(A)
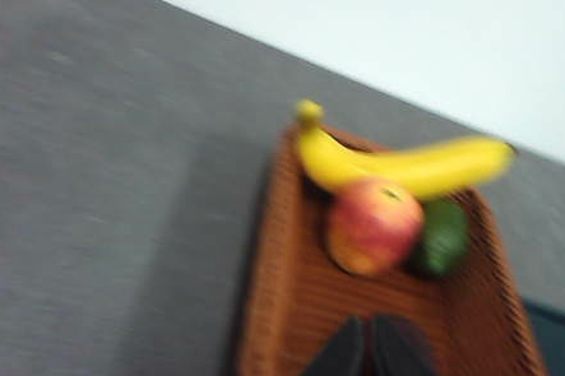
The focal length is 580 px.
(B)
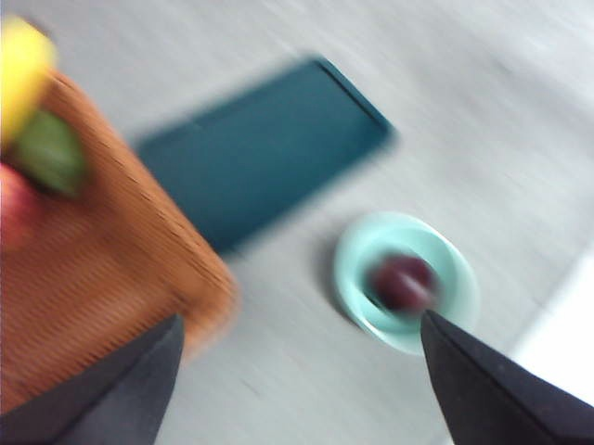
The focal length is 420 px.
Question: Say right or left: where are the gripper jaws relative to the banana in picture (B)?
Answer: right

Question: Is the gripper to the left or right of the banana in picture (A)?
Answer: left

